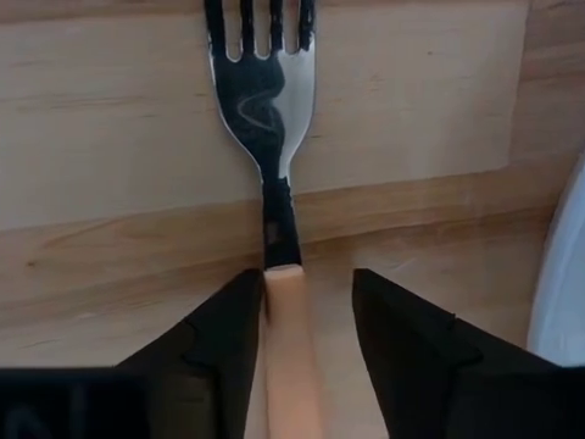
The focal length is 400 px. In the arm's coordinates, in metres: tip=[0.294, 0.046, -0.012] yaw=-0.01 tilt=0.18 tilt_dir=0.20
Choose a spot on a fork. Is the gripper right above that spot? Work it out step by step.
Fork: pixel (277, 182)
Spot straight below the gripper: (309, 293)
Error right in the picture ≈ -0.009 m
Error up in the picture ≈ 0.032 m
Picture right, in the arm's axes = (cos(yaw), sin(yaw)) = (cos(-0.01), sin(-0.01)) = (1.000, -0.010)
Picture up, in the arm's axes = (-sin(yaw), cos(yaw)) = (0.010, 1.000)
Move = error right · picture right + error up · picture up = -0.009 · (1.000, -0.010) + 0.032 · (0.010, 1.000) = (-0.009, 0.032) m
Goal = tip + move = (0.294, 0.046) + (-0.009, 0.032) = (0.285, 0.078) m
Distance to move = √((-0.009)² + 0.032²) = 0.033 m
Lined up (within 0.02 m)? 0.033 ≥ 0.02, so no
